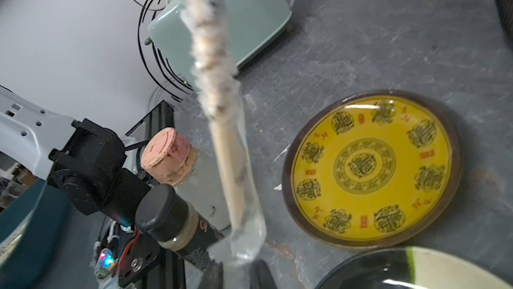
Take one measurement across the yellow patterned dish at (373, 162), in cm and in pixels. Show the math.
Real span ≈ 14.5 cm
Opposite edges: (283, 179), (461, 160)
Apparent span = √((461 − 283)² + (179 − 160)²) = 179 px
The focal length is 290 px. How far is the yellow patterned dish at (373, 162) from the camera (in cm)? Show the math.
Distance from the camera = focal length × real span ÷ apparent span = 290 × 14.5 ÷ 179 = 23.5 cm
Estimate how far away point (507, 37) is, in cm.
24.4
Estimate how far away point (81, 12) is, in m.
0.597
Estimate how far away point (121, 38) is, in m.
0.635
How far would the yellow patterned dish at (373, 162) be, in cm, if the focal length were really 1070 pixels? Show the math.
Distance from the camera = focal length × real span ÷ apparent span = 1070 × 14.5 ÷ 179 = 86.7 cm
